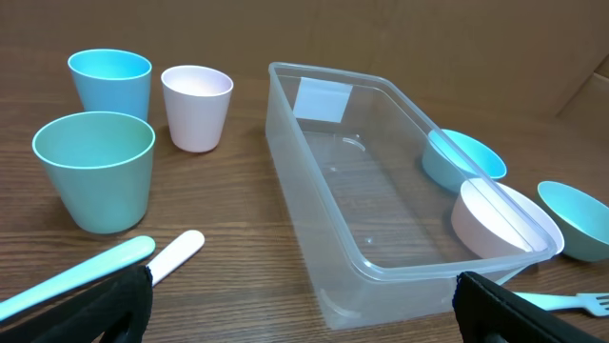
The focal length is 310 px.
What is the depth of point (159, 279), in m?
0.242
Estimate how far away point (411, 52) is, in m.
0.660
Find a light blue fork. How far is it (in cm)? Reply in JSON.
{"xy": [593, 301], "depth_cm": 34.0}
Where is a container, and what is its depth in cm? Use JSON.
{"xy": [385, 253], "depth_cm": 32.7}
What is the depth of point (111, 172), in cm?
21.5
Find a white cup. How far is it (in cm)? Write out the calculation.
Location: (197, 86)
Edges: (196, 66), (196, 151)
Apparent span = 151 - 66 = 85 px
True span: about 10.2 cm
Depth = focal length * true span / apparent span = 310 * 10.2 / 85 = 37.2 cm
